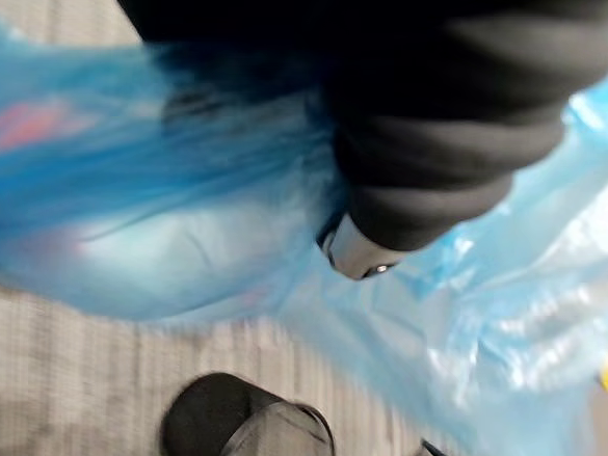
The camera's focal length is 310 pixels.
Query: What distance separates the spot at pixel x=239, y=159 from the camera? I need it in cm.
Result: 8.0
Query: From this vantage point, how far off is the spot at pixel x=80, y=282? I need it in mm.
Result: 85
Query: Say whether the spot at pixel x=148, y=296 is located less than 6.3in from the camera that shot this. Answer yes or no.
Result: Yes
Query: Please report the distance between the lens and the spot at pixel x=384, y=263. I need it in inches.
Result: 3.0
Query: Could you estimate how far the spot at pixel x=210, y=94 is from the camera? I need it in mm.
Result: 73
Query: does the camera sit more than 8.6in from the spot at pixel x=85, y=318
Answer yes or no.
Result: Yes
